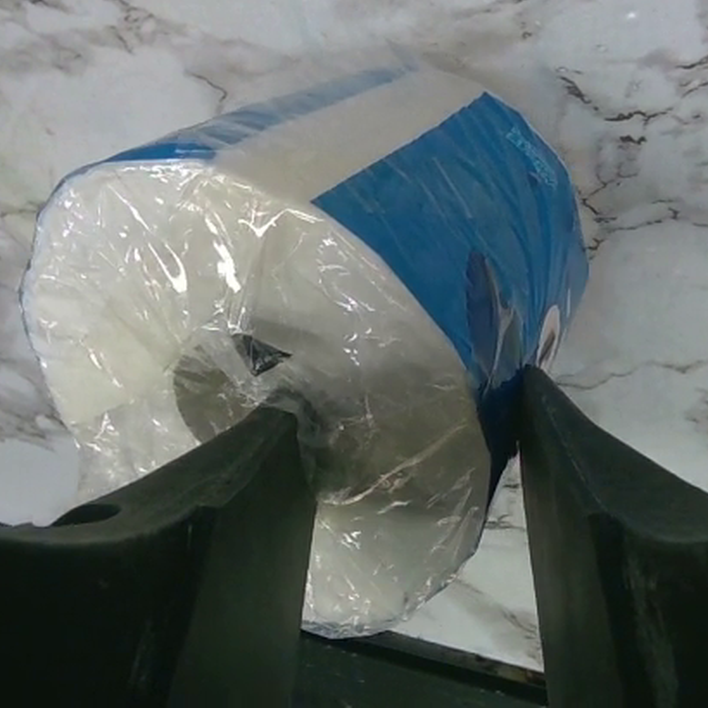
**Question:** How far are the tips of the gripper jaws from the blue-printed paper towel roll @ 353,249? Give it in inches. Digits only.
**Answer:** 2

